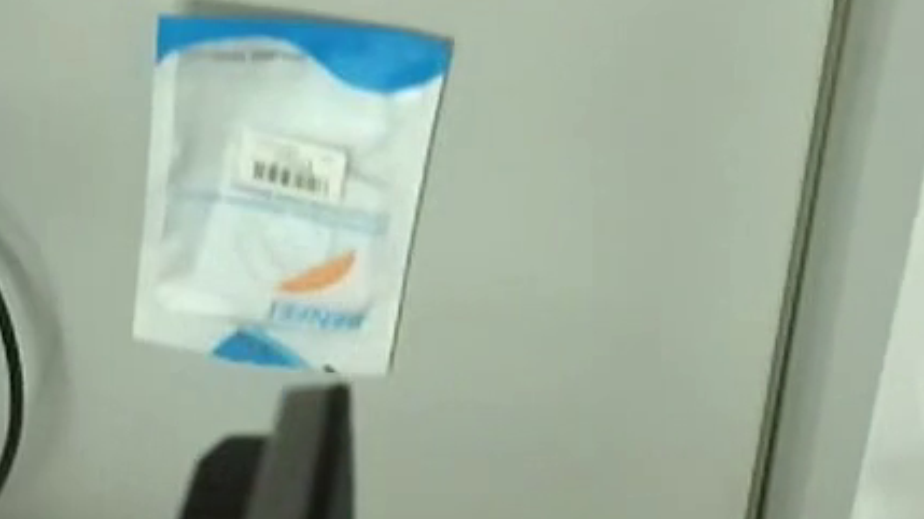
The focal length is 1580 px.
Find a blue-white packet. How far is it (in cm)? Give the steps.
Position in the image: (294, 192)
Endpoints: (147, 173), (420, 211)
Size in pixels = sqrt((420 - 147)^2 + (211 - 173)^2) = 276 px
Real size: about 13.6 cm
Depth = focal length * real size / size in pixels = 1580 * 13.6 / 276 = 77.9 cm
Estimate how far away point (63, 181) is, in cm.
79.3
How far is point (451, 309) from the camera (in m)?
0.818
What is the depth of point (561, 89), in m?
0.754
